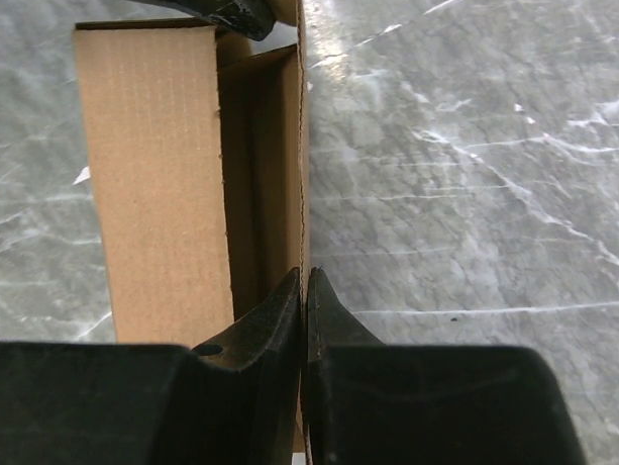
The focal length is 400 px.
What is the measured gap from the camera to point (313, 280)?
127 mm

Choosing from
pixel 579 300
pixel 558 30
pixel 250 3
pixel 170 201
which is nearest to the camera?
pixel 250 3

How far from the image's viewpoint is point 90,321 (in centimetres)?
26.4

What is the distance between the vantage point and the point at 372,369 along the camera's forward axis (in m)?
0.033

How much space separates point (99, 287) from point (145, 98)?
0.171 metres

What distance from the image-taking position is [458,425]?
30mm

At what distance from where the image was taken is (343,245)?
245mm

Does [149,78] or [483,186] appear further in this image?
[483,186]

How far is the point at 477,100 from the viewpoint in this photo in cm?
22.2

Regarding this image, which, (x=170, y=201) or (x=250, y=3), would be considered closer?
(x=250, y=3)

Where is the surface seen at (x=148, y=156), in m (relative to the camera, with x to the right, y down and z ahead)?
(-0.054, -0.026, 0.134)

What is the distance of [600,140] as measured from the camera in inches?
8.83

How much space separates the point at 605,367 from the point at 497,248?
0.115 m

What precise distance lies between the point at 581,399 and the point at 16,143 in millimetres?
397

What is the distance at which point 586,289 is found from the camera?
0.245 meters

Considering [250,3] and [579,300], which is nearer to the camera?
[250,3]

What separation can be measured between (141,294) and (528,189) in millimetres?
216

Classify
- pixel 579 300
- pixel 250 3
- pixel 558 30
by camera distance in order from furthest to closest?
1. pixel 579 300
2. pixel 558 30
3. pixel 250 3

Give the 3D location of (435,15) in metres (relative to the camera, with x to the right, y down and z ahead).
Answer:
(0.069, -0.119, 0.213)

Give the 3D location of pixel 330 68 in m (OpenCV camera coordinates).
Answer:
(0.012, -0.092, 0.222)

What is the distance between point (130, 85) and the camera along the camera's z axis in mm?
129

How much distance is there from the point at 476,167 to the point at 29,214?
0.274m

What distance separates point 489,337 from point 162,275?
0.210m
